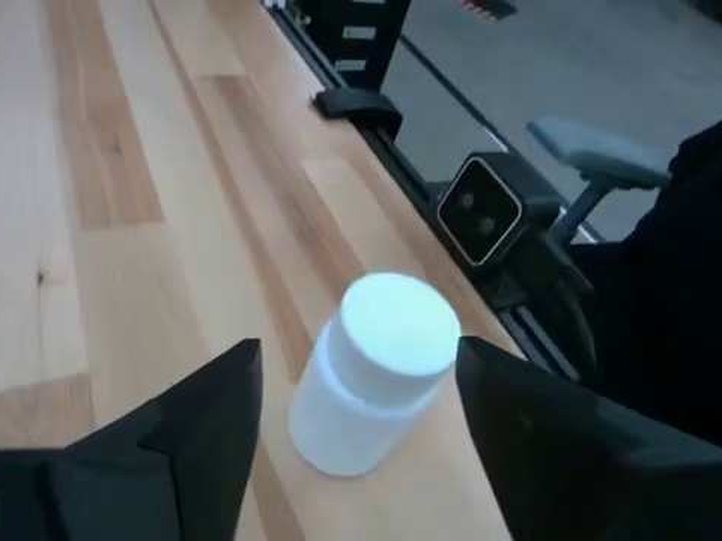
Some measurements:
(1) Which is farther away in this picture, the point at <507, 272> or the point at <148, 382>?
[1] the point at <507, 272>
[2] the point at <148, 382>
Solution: [1]
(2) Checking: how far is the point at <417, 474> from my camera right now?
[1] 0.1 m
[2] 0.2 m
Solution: [2]
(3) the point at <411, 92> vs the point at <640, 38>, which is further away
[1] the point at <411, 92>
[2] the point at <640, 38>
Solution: [2]
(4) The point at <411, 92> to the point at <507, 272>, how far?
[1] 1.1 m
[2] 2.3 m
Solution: [2]
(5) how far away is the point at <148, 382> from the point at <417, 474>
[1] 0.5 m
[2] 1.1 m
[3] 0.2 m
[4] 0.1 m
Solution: [4]
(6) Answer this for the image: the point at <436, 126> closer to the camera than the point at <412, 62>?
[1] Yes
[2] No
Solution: [1]
